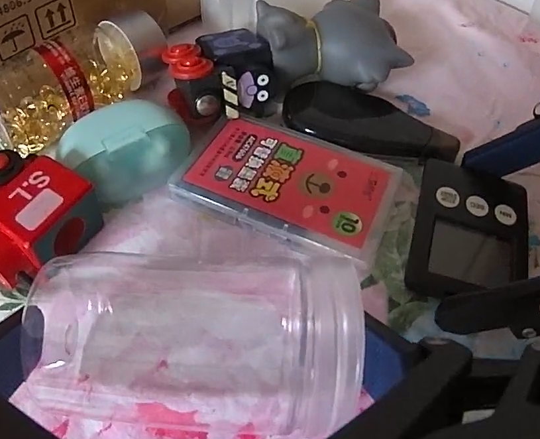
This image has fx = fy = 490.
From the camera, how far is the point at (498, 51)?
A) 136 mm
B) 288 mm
B
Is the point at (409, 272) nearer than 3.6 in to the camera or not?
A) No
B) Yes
A
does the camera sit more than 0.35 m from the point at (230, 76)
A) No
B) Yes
A
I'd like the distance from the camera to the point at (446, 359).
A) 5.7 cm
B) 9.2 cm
B
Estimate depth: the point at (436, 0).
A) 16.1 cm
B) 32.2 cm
B
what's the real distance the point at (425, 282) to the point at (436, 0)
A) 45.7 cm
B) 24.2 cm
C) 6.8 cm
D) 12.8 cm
B
